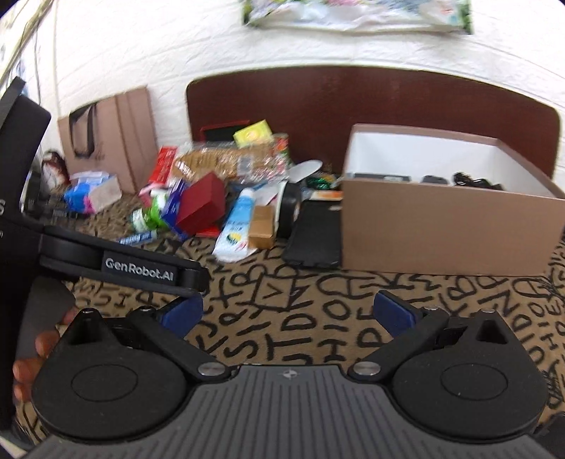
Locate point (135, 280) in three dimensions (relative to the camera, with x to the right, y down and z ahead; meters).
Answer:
(-0.077, 0.026, 0.114)

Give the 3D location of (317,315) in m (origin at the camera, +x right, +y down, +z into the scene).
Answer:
(0.028, 0.086, 0.255)

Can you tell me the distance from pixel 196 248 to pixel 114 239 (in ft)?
0.605

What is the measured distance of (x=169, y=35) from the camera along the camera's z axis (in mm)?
467

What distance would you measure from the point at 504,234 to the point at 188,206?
42.1 centimetres

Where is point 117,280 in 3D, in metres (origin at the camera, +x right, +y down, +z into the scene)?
(-0.086, 0.026, 0.109)

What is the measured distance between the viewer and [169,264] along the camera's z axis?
12.8cm

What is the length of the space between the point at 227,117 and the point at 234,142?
0.280ft

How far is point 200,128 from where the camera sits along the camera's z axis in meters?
0.563

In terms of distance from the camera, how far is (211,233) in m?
0.392

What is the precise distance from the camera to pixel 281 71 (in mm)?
458

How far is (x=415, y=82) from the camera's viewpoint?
39.8cm

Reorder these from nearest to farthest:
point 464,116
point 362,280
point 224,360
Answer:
point 224,360 → point 362,280 → point 464,116

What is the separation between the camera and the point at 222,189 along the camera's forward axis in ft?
1.317

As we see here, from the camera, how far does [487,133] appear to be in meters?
0.394

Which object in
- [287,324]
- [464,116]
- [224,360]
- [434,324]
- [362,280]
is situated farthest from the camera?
[464,116]

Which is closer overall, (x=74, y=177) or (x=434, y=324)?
(x=434, y=324)

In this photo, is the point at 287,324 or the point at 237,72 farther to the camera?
the point at 237,72

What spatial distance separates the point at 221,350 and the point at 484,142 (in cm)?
55.2

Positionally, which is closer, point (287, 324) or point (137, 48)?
point (287, 324)

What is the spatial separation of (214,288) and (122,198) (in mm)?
452

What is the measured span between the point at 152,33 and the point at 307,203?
596 mm

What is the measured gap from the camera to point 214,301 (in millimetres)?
275
